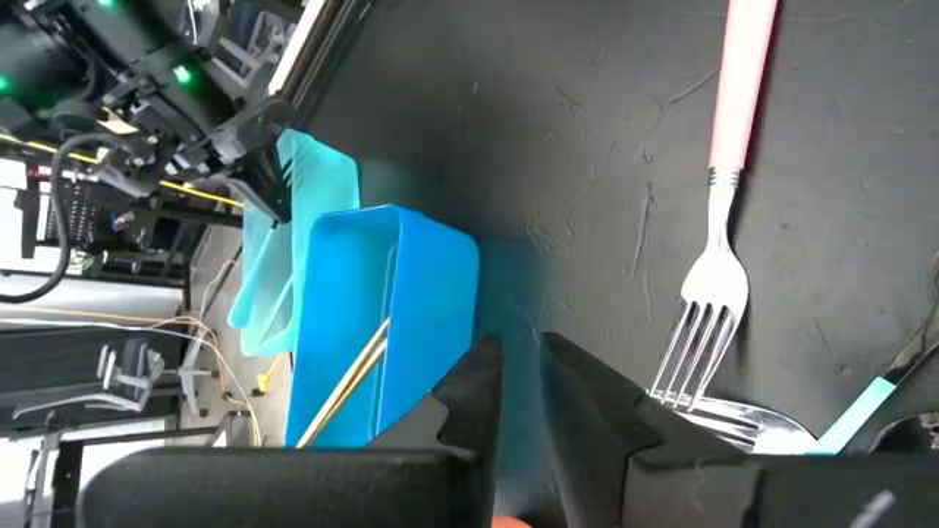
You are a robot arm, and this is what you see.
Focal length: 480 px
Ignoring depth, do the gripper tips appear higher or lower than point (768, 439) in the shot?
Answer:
The gripper tips are higher in the shot.
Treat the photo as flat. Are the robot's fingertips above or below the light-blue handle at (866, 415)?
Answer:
The robot's fingertips appear above the light-blue handle at (866, 415) in the photo.
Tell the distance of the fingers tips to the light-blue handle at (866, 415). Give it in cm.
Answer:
Around 12.7 centimetres, I'd say.
